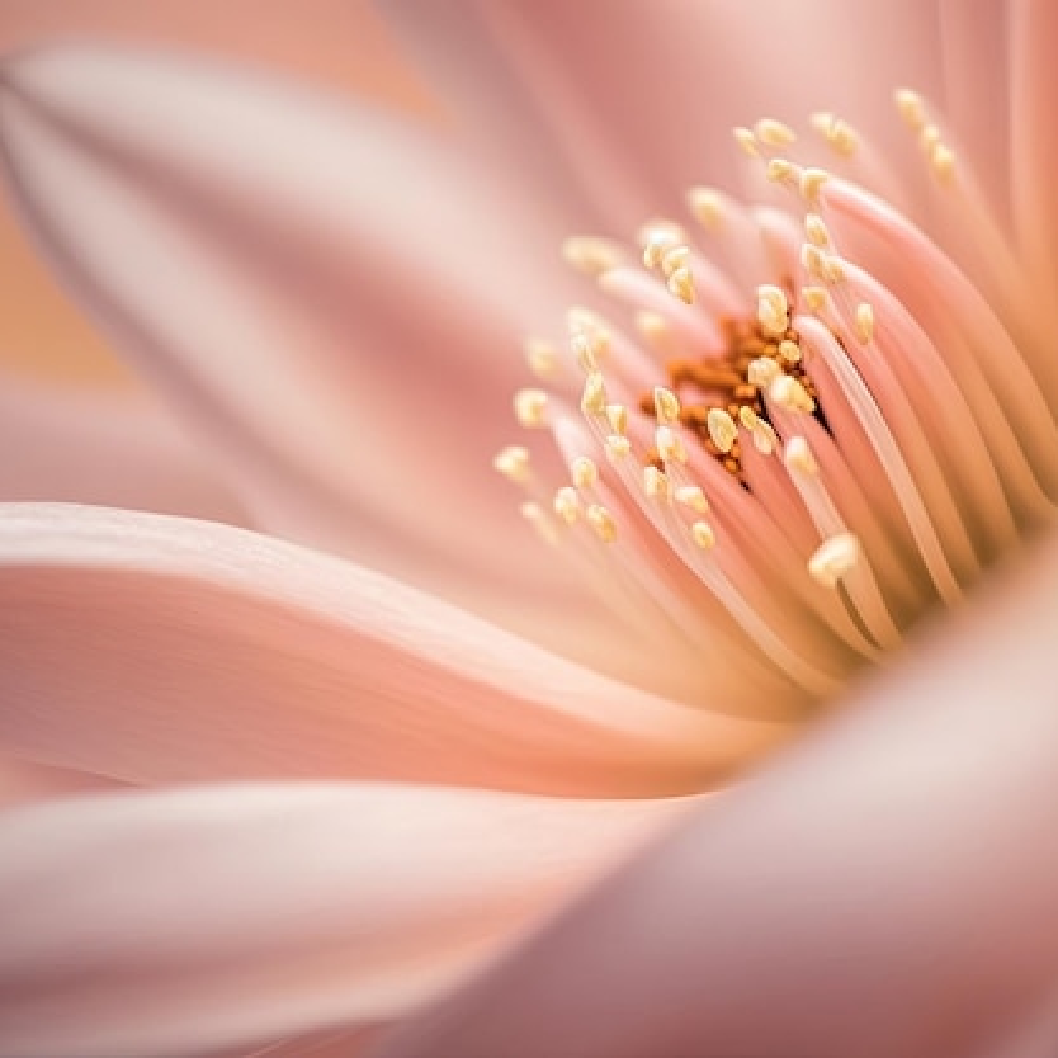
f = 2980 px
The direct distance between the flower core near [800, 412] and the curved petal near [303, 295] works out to 3.0 centimeters.
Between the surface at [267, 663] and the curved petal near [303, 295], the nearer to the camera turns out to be the surface at [267, 663].
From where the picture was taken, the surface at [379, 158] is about 14.4 centimeters away.
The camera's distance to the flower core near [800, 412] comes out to 12.3 centimeters.
